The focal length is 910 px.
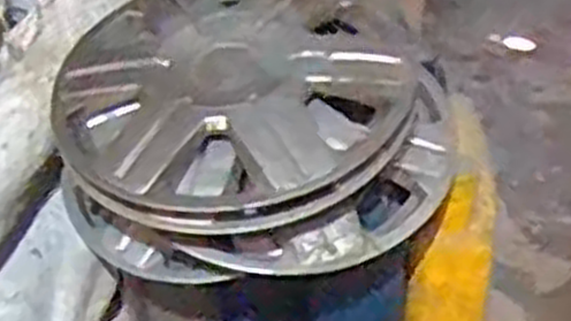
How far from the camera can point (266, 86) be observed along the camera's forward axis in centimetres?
82.7

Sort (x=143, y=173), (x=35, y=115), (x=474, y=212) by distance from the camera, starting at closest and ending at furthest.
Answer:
1. (x=143, y=173)
2. (x=35, y=115)
3. (x=474, y=212)

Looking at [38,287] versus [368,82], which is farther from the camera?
[38,287]

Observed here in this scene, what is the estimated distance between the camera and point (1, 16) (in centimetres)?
96.2

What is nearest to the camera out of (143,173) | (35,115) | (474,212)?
(143,173)

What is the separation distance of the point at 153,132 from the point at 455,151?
308 mm

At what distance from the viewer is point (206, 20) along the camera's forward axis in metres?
0.902

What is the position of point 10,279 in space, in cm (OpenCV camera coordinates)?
(-28.2, 12.1, 90.8)

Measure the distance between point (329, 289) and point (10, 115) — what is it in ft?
1.359

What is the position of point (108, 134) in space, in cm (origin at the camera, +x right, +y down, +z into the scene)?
(-17.0, -2.6, 86.2)

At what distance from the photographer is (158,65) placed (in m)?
0.871

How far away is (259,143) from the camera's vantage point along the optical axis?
0.826m

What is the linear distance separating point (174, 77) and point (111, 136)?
8.2cm

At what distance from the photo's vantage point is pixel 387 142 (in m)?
0.803

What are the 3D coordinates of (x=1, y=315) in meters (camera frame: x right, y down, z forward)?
(-0.288, 0.157, 0.894)

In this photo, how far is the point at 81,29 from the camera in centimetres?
96.2

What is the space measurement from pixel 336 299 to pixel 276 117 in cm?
31.3

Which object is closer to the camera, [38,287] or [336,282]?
[38,287]

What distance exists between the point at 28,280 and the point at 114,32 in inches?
10.72

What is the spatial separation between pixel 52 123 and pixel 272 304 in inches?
13.48

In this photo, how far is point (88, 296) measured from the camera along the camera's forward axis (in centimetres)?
98.5

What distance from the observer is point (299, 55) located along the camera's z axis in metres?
0.840

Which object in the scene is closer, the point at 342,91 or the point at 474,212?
the point at 342,91
